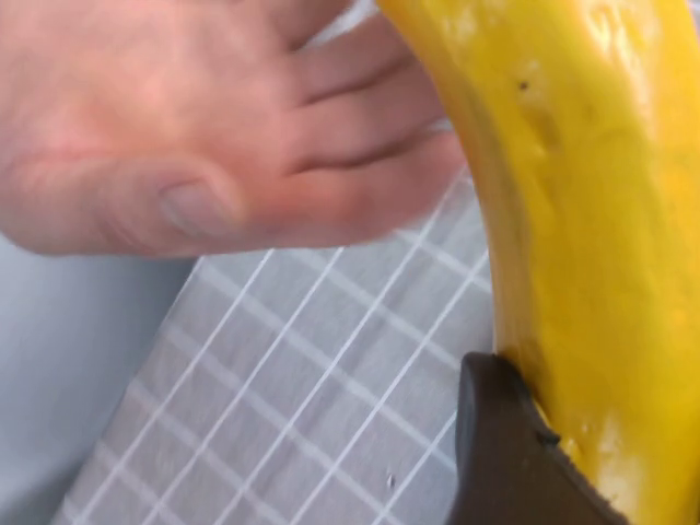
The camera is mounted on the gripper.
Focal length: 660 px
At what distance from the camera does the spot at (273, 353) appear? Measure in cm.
It's 43.1 cm away.

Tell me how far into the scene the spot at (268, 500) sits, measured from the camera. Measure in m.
Around 0.419 m.

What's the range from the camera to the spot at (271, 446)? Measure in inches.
That's 16.6 in.

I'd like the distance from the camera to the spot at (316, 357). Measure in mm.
It's 421 mm away.

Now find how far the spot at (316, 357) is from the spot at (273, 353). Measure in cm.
Looks like 3.0 cm.

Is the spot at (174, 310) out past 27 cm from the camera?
Yes.

